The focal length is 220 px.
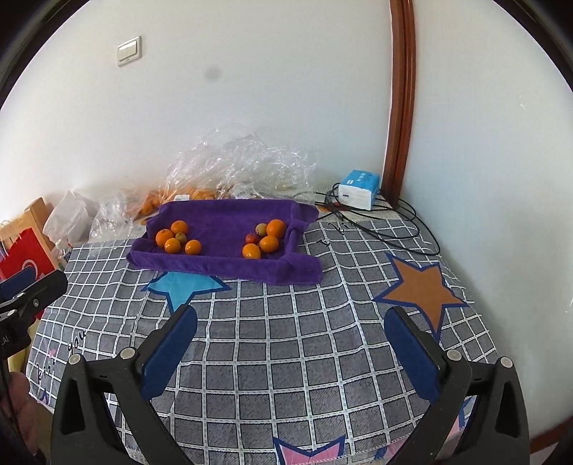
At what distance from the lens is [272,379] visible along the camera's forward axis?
0.760 ft

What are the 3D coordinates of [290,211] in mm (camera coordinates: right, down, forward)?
(1, -70, 477)

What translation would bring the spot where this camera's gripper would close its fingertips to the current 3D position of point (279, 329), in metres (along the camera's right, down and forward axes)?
(-0.017, 0.084, 0.163)

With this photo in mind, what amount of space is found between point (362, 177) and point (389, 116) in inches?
9.45

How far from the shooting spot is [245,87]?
47.7 cm

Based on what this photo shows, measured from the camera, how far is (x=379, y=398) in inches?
7.82

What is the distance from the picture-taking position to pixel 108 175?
541 mm

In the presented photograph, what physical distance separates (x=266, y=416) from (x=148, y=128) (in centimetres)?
73.3

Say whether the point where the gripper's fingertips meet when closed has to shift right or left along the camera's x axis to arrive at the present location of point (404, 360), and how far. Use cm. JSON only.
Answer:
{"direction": "right", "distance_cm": 5.1}

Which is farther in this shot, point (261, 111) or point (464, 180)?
point (261, 111)

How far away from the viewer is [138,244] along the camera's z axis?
384 millimetres

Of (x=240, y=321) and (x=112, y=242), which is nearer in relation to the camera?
(x=240, y=321)

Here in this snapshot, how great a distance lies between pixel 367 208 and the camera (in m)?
0.533

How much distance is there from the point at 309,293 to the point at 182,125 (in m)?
0.564

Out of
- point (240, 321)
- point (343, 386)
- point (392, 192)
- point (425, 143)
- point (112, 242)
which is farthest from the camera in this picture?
point (392, 192)

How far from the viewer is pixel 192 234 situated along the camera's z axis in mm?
455

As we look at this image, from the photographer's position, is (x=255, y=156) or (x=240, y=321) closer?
(x=240, y=321)

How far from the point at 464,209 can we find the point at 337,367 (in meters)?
0.424

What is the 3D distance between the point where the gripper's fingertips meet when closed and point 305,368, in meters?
0.165

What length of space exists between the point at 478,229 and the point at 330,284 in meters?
0.342

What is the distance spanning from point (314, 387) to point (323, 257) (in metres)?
0.230

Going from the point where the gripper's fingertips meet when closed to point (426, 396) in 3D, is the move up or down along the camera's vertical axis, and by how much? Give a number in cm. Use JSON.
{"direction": "down", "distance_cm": 2.2}

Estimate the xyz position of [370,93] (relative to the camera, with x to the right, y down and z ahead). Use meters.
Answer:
(0.235, -0.443, 0.509)

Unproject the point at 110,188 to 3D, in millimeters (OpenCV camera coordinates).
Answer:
(-637, -195, 570)

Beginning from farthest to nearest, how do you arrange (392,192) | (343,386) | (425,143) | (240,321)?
(392,192) > (425,143) > (240,321) > (343,386)

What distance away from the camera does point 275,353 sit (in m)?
0.261

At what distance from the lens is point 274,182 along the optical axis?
57.8 centimetres
